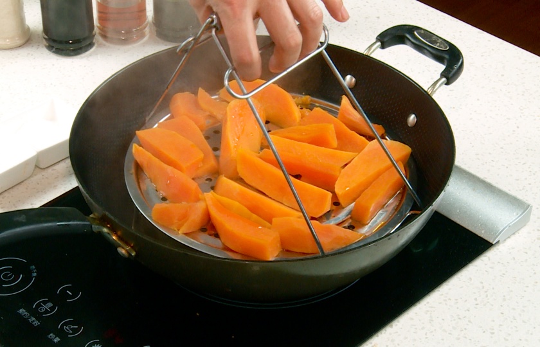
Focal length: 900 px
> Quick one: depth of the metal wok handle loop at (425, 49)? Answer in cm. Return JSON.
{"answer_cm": 88.9}
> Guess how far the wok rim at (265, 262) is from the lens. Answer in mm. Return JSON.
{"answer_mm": 666}
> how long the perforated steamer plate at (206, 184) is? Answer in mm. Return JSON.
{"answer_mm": 255}
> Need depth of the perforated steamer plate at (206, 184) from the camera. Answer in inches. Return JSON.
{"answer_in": 32.7}
